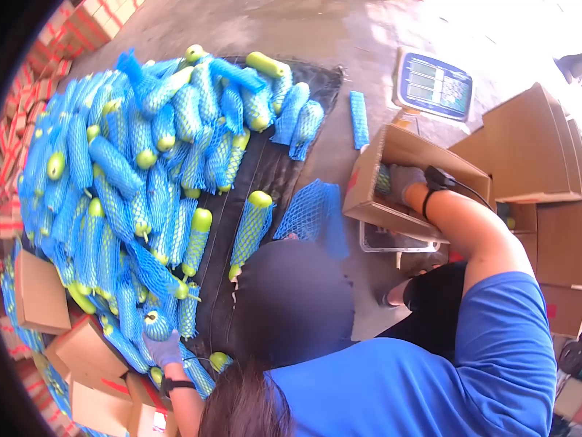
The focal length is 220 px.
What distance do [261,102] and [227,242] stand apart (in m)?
0.46

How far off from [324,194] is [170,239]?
1.675 ft

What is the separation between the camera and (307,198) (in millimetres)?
700

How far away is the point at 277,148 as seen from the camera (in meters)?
0.72

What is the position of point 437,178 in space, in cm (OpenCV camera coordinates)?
(29.4, -8.5, 37.7)

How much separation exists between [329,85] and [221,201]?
58.6 centimetres

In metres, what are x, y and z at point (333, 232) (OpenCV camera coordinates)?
(0.136, 0.046, 0.712)

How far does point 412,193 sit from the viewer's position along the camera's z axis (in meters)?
0.45

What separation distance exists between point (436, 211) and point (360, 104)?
1.825 ft

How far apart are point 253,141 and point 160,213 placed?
389 mm

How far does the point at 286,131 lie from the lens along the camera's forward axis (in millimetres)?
681

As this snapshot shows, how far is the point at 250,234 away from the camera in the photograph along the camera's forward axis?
65.5 centimetres

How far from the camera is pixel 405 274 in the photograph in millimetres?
684

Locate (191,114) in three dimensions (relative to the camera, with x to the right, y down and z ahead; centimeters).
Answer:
(-30.0, -29.8, 55.3)

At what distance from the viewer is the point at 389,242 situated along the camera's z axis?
63.8 cm

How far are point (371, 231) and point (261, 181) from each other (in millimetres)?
383

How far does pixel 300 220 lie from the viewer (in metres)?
0.69

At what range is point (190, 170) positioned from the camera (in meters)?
0.62
